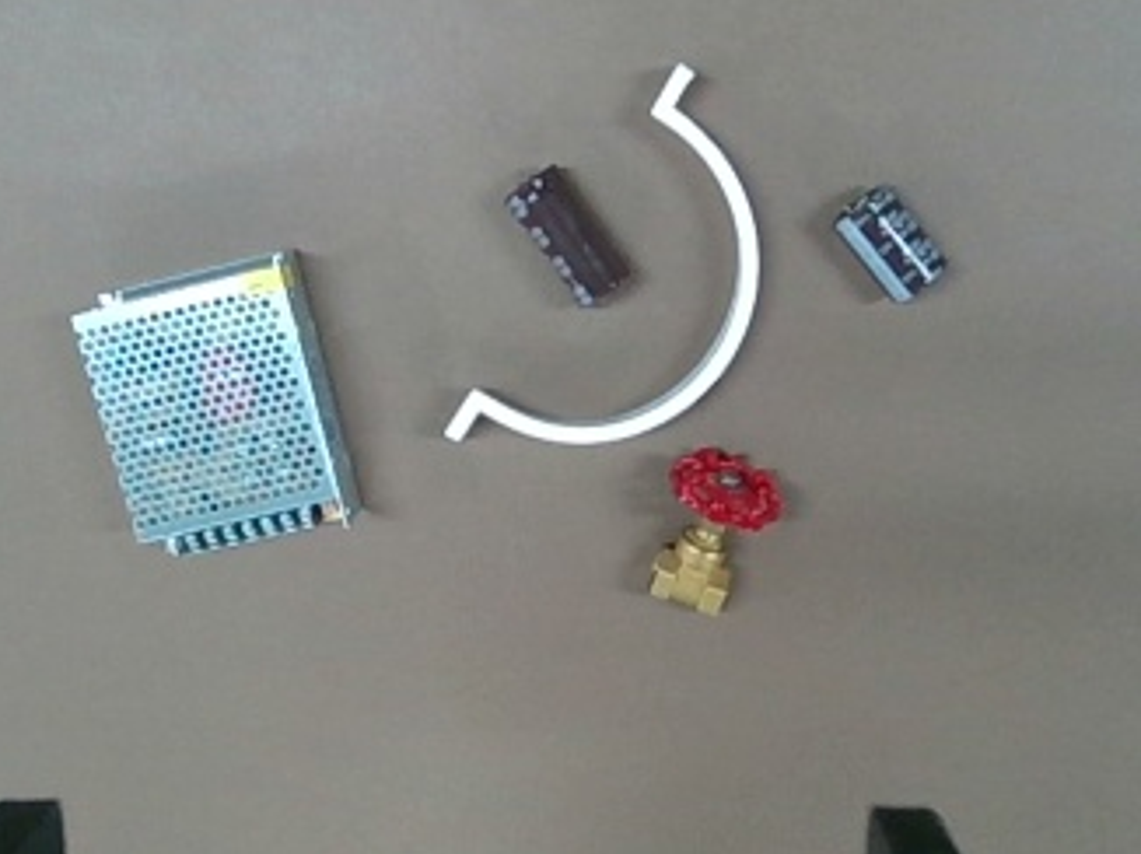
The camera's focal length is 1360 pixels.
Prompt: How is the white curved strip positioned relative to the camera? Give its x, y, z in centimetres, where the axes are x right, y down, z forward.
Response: [5.1, -11.4, 59.8]

